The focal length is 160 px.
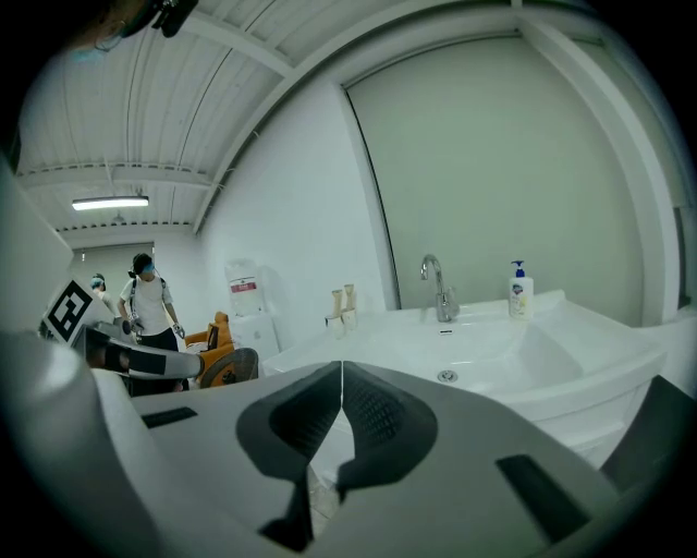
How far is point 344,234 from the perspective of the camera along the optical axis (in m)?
0.850

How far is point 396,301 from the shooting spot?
0.865 meters

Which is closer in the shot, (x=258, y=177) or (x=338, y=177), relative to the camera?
(x=338, y=177)

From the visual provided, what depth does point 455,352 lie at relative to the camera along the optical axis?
0.482m

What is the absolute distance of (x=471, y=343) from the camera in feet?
1.519

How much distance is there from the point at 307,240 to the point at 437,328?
853 mm

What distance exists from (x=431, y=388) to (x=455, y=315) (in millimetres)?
556

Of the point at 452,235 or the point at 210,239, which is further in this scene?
the point at 210,239

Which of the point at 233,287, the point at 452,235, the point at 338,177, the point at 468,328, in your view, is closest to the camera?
the point at 468,328

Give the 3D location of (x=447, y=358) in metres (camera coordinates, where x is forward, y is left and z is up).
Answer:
(0.491, -0.354, -0.268)

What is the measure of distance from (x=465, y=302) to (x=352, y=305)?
0.554 meters

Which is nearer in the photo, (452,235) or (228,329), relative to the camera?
(452,235)

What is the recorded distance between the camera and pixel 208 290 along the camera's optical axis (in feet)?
8.985

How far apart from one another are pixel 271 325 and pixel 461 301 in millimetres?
1336

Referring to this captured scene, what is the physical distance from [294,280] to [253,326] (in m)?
0.502

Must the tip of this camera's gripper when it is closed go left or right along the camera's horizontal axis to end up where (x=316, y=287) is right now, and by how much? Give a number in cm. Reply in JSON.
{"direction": "left", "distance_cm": 17.3}

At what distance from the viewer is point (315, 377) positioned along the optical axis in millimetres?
94

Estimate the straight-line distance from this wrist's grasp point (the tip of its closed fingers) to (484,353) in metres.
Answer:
0.599

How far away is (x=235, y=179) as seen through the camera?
163.6cm

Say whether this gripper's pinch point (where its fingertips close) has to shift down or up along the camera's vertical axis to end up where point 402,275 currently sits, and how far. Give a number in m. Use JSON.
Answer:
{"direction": "up", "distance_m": 0.085}

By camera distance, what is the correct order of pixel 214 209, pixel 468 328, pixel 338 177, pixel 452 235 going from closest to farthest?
pixel 468 328 < pixel 452 235 < pixel 338 177 < pixel 214 209

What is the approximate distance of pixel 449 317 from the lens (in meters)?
0.559

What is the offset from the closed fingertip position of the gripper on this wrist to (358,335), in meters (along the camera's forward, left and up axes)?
(0.563, -0.063, -0.173)

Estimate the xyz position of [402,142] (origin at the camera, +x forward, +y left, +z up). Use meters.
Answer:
(0.756, -0.328, 0.802)

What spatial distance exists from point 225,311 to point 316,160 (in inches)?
93.78

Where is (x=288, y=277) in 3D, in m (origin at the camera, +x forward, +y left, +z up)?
(1.154, 0.415, 0.028)

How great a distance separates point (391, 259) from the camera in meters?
0.873
